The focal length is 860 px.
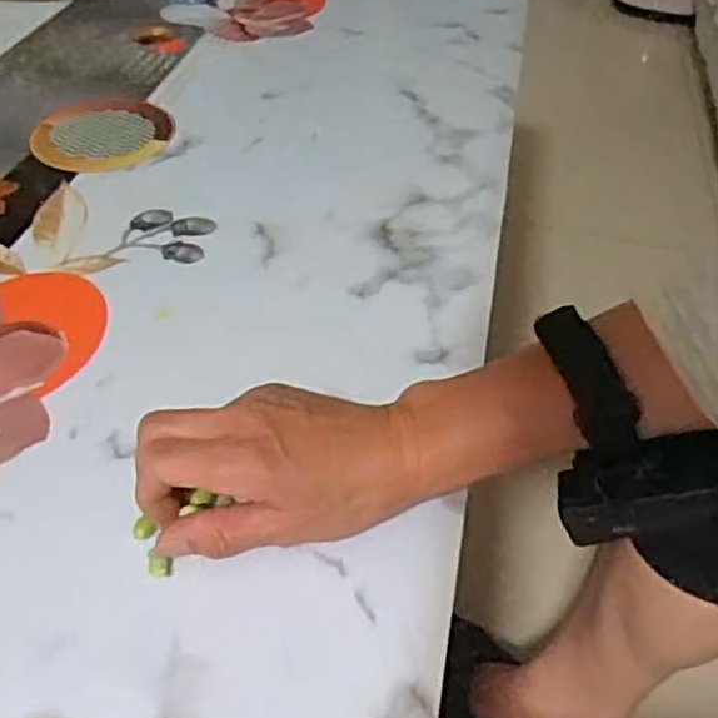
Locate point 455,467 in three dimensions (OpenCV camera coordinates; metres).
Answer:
(0.044, 0.048, 0.401)

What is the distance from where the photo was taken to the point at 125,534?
408 mm

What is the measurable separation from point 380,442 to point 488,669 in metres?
0.434

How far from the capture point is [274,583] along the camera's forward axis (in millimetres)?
400

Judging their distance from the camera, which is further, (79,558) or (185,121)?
(185,121)

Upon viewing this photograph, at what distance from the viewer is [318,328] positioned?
0.531m

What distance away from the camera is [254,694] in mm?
361

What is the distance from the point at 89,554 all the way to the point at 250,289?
0.706ft

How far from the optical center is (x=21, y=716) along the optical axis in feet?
1.140

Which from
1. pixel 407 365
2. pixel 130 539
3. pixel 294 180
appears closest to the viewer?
pixel 130 539

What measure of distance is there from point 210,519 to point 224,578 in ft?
0.095

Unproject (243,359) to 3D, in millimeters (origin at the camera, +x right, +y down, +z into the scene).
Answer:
(-69, -1, 507)

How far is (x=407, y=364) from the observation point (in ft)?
1.682

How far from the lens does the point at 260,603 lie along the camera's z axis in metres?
0.392

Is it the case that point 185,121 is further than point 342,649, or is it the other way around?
point 185,121

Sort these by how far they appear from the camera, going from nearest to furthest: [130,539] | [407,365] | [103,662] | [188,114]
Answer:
[103,662] → [130,539] → [407,365] → [188,114]

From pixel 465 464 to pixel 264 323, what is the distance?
18.2cm

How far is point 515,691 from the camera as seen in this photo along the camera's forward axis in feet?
2.327

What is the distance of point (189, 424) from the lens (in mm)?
395

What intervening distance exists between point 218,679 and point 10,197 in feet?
1.344

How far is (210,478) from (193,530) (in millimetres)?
28

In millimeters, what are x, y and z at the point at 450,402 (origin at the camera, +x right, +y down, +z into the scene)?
(42, 19, 404)

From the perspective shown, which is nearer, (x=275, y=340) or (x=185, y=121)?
(x=275, y=340)
